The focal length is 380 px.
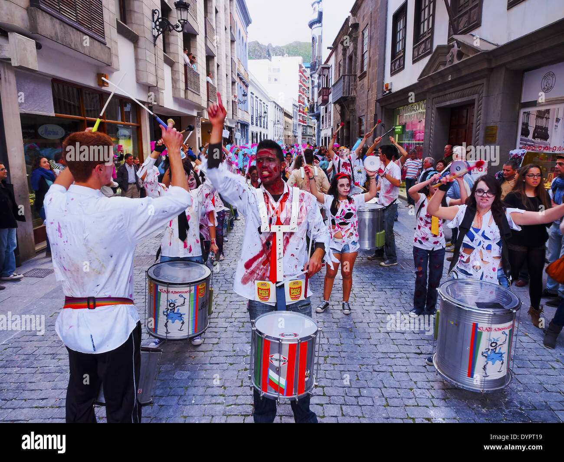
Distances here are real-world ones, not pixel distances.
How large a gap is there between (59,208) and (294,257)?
60.4 inches

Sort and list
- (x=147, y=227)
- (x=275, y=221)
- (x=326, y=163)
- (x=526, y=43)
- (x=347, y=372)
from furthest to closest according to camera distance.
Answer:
(x=326, y=163) → (x=526, y=43) → (x=347, y=372) → (x=275, y=221) → (x=147, y=227)

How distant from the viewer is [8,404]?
3.20 metres

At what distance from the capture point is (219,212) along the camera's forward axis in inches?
300

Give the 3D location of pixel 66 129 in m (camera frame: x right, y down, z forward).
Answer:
(-5.22, -2.45, 9.23)

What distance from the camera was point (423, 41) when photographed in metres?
13.3

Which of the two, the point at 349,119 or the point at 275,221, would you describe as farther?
the point at 349,119

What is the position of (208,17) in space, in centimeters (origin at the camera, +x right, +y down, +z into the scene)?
(-458, -1340, 2389)

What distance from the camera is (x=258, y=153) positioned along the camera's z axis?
281 centimetres

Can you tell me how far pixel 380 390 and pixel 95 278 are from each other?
2624mm

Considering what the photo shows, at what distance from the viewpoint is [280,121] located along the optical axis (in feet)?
257

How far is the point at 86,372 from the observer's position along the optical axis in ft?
7.32

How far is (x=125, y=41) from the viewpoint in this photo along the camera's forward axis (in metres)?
11.4

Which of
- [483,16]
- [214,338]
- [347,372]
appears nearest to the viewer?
[347,372]

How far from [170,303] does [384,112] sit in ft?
57.4

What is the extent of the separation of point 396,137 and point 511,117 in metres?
9.49

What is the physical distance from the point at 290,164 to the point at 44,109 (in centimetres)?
985

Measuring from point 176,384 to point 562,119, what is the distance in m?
8.31

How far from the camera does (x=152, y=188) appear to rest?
4.46 meters

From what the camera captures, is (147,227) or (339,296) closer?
(147,227)

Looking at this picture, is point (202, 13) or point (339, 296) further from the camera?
point (202, 13)

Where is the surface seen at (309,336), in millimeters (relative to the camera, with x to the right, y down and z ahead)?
(173, 663, 2398)

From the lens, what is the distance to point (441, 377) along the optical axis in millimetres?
3678
